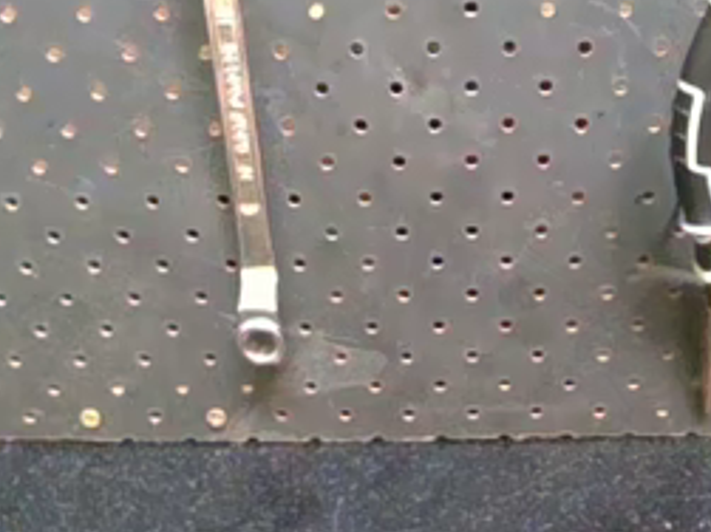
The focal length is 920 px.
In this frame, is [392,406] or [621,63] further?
[392,406]

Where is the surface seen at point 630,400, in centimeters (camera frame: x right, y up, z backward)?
(11.2, -5.4, -36.0)

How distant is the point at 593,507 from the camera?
1.084ft

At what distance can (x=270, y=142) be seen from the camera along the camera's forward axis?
1.105 ft

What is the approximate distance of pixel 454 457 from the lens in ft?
1.202

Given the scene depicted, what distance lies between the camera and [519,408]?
366 mm

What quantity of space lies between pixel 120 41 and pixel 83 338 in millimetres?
116

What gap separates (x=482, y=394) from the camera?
36.5 centimetres

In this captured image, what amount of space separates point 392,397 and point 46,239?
0.144 m

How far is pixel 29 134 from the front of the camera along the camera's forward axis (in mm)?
344

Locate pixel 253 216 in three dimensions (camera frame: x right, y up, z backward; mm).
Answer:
(-36, 17, -343)

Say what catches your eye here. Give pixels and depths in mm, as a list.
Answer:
- wrench [228,111]: 324 mm

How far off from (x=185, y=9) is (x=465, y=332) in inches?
5.99

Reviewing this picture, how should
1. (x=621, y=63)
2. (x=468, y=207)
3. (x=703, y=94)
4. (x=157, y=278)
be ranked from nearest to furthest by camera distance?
(x=703, y=94) < (x=621, y=63) < (x=468, y=207) < (x=157, y=278)

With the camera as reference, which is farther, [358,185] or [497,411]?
[497,411]

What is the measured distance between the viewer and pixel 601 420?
0.364 metres

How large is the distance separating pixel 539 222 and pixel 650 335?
6.5cm

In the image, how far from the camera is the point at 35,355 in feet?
1.239
